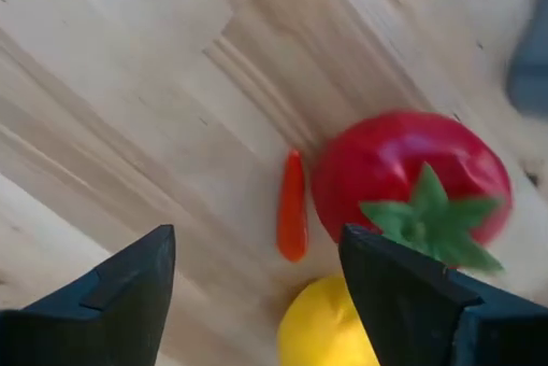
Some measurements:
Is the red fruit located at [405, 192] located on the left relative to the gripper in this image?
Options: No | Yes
No

